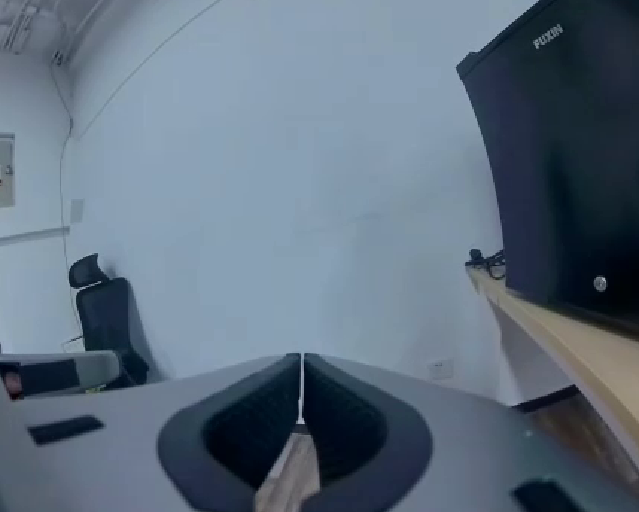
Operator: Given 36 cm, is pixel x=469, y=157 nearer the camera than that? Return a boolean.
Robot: false
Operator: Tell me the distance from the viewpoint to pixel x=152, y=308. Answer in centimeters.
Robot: 108.0
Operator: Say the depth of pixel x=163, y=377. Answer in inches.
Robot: 48.2
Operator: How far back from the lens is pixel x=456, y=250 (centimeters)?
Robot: 66.8
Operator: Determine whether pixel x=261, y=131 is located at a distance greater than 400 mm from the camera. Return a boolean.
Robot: true
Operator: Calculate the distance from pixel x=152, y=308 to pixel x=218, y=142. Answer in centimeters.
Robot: 99.1
